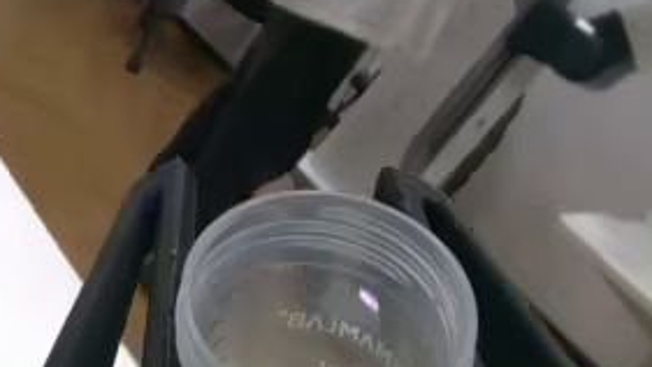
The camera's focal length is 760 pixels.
From the look of it, point [66, 17] is 2.7 m from the camera.
From the look of it, point [620, 91] is 3.0 m from the camera.
From the look of it, point [251, 96] is 1.5 m from the camera.
From the look of it, point [309, 112] is 1.5 m from the camera.
From the look of it, point [574, 277] is 3.1 m from the camera.
